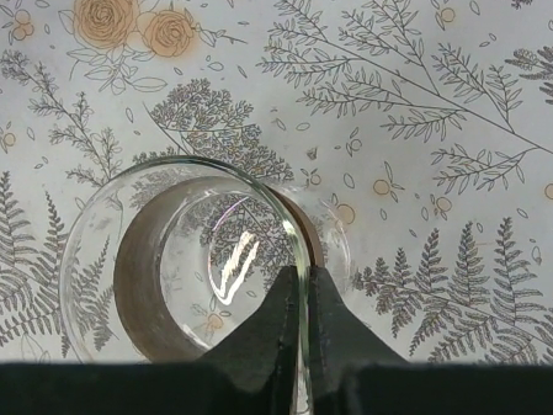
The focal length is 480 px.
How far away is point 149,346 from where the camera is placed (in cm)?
17.1

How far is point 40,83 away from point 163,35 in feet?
0.262

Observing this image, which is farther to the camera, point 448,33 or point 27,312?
point 27,312

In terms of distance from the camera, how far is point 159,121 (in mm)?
278

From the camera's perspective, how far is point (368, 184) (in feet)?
0.843

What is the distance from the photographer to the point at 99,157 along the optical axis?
0.935 ft

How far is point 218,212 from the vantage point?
0.877ft

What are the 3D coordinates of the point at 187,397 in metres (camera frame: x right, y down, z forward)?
(-0.006, 0.013, 0.032)

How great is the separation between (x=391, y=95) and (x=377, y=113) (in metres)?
0.012

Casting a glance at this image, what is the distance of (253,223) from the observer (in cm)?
26.5

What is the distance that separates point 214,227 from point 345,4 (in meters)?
0.140

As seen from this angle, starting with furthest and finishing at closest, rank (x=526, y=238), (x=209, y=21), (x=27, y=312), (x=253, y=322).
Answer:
(x=27, y=312) → (x=209, y=21) → (x=526, y=238) → (x=253, y=322)

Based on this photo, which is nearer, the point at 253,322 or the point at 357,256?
the point at 253,322

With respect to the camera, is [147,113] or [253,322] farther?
[147,113]

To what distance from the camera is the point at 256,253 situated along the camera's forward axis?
0.265 metres

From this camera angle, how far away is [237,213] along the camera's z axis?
26.7cm

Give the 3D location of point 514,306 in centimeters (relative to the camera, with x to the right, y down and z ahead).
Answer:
(12.4, 5.2, 24.3)

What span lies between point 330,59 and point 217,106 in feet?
0.221

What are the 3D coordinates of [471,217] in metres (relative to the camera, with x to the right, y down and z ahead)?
(0.102, 0.005, 0.247)

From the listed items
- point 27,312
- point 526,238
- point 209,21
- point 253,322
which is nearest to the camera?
point 253,322

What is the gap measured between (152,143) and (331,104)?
104mm

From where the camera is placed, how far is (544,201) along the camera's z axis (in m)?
0.240

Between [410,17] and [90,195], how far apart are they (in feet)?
0.670
